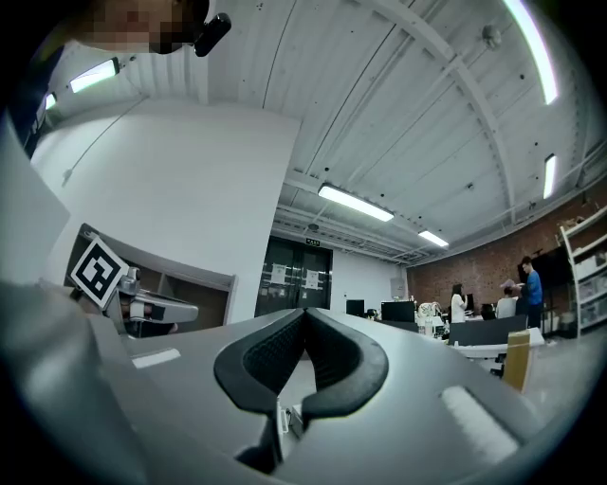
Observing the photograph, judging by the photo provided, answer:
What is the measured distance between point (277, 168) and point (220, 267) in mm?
686

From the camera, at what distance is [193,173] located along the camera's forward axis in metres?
0.65

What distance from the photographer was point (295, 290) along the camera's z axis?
340.6 centimetres

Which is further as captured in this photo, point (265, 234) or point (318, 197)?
point (318, 197)

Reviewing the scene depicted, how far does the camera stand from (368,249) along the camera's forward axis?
4.01 metres

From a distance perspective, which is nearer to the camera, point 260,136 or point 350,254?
point 260,136

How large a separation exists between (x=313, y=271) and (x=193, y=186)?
11.196 ft

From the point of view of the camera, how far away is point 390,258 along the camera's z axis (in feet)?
13.62

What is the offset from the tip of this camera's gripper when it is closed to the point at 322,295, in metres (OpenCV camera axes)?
(0.453, 1.405, 3.464)

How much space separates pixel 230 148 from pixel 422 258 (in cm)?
561.0

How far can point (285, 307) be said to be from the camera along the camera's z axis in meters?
3.18

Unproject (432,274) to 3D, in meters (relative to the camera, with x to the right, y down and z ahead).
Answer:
(4.059, 1.128, 3.637)

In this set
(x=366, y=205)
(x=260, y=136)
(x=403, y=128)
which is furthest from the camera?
(x=366, y=205)

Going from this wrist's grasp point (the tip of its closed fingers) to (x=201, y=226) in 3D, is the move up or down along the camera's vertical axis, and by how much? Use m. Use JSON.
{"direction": "up", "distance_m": 0.110}

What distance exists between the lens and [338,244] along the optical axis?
12.027 ft

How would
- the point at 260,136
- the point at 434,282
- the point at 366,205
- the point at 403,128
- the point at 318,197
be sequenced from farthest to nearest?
the point at 434,282
the point at 318,197
the point at 366,205
the point at 403,128
the point at 260,136

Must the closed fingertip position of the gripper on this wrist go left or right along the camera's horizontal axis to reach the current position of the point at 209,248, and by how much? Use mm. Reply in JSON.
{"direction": "left", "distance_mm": 421}

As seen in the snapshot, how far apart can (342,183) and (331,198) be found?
0.53m

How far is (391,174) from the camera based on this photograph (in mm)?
1737

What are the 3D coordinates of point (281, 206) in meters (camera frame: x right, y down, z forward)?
(-0.425, -0.572, 2.433)

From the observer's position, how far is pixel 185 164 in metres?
0.64

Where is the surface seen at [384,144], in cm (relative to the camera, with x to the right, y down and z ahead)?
(91.2, -109.7, 136.6)

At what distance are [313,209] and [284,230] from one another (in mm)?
892

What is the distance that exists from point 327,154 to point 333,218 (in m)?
1.48

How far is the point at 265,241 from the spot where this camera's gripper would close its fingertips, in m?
0.60

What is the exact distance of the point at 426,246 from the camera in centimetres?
339.0

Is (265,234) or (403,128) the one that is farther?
(403,128)
